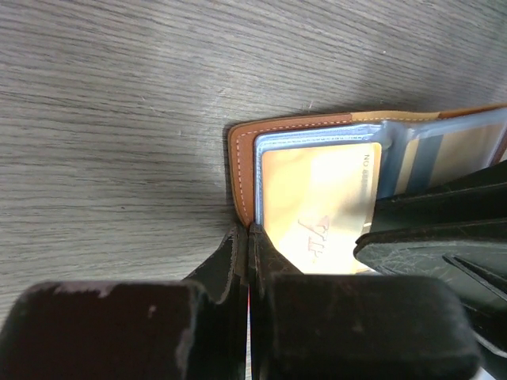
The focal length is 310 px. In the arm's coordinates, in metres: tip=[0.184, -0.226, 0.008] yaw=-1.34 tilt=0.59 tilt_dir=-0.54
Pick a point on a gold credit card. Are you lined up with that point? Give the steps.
Gold credit card: at (319, 190)
Going straight down, the gripper lands at: (243, 225)
Error right in the image ≈ 0.031 m
Error up in the image ≈ 0.020 m
Image right, in the arm's axes = (cos(yaw), sin(yaw)) = (cos(-1.34), sin(-1.34)) = (0.229, -0.973)
Image up, in the arm's axes = (-sin(yaw), cos(yaw)) = (0.973, 0.229)
Move = error right × image right + error up × image up = 0.031 × (0.229, -0.973) + 0.020 × (0.973, 0.229) = (0.027, -0.026) m
Target = tip + move = (0.184, -0.226) + (0.027, -0.026) = (0.211, -0.252) m
Distance to move = √(0.027² + (-0.026)²) = 0.037 m
Lined up (within 0.02 m)? 0.037 ≥ 0.02, so no
